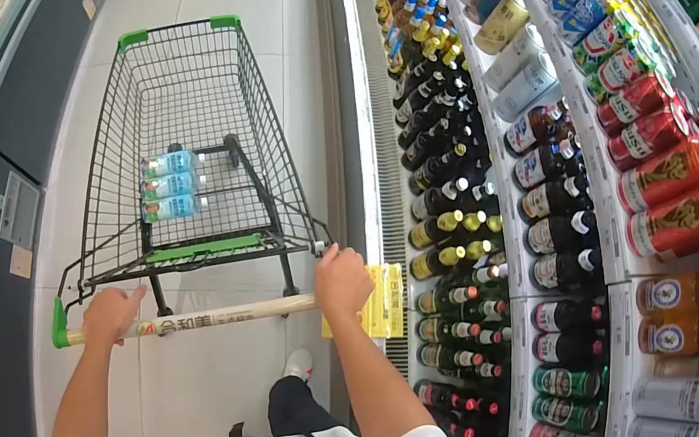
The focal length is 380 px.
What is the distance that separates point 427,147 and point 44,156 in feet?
5.327

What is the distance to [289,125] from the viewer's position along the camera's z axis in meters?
1.699

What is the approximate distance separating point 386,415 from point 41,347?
152.0 cm

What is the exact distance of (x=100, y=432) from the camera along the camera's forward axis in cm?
31.9

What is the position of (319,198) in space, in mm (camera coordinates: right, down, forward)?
(-132, -87, 1673)

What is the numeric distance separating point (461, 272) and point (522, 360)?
0.372 meters

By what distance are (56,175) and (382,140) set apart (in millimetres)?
1462

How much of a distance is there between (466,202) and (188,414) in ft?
4.186

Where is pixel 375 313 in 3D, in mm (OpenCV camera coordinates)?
(80, 275, 1090)

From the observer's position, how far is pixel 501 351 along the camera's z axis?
99.9cm

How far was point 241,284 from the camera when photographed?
1.407m

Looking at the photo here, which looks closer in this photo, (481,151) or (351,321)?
(351,321)

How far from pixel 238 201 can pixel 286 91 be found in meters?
0.841

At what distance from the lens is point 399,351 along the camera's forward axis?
108.1 centimetres

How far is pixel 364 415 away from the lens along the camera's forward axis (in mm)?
377

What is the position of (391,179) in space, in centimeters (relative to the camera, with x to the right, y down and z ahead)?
(13.9, -12.8, 122.6)

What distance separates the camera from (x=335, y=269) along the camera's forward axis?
0.587 metres

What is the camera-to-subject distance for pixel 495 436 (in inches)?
33.89

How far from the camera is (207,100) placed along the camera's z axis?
1145 mm
